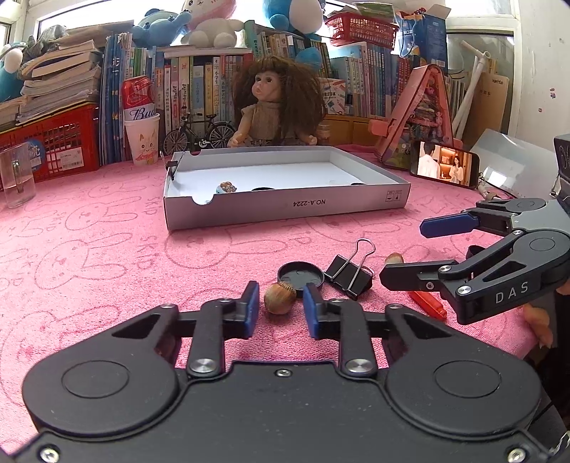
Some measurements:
**Question:** Estimate the distance from the camera to the doll at pixel (276, 107). (in metres) Leave out the unit.
**Answer:** 0.502

**Question:** Estimate the distance from the camera to the black binder clip at pixel (349, 274). (in metres) Leave out the unit.
**Answer:** 0.182

**Question:** Estimate the distance from the camera to the can at pixel (138, 97). (in metres) Leave out the unit.
**Answer:** 0.404

**Question:** Estimate the distance from the camera to the toy bicycle at pixel (198, 133). (in metres) Leave out the unit.
**Answer:** 0.561

**Question:** Estimate the distance from the camera to the spot at (241, 106). (in metres) Leave out the unit.
**Answer:** 0.532

